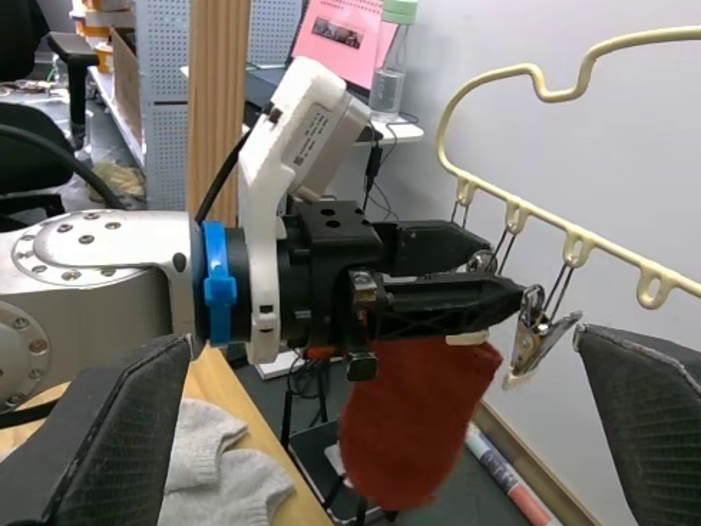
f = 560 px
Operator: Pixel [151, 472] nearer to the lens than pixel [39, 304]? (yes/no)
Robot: Yes.
